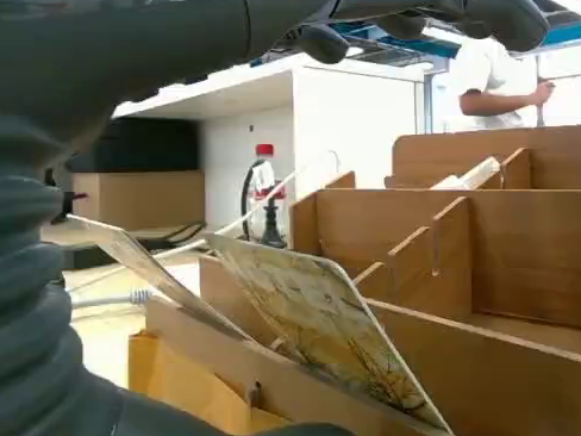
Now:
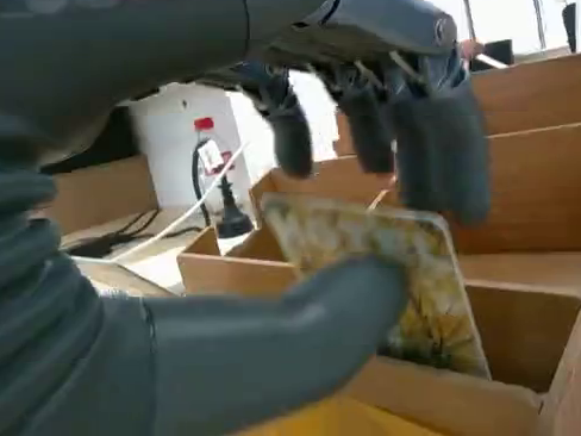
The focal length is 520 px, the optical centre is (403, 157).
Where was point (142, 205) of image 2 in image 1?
[190, 218]
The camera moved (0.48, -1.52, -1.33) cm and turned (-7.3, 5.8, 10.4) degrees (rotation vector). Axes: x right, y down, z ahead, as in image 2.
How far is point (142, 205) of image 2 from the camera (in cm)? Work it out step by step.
Same point in image 1: (190, 218)
Lens distortion: small
With the camera's turn undone = (190, 218) rotated by (7.3, -5.8, -10.4) degrees = (138, 197)
Disparity in y = 197 - 205 = -8 px, too small to triangulate
Depth by eye ≈ 98.4 cm
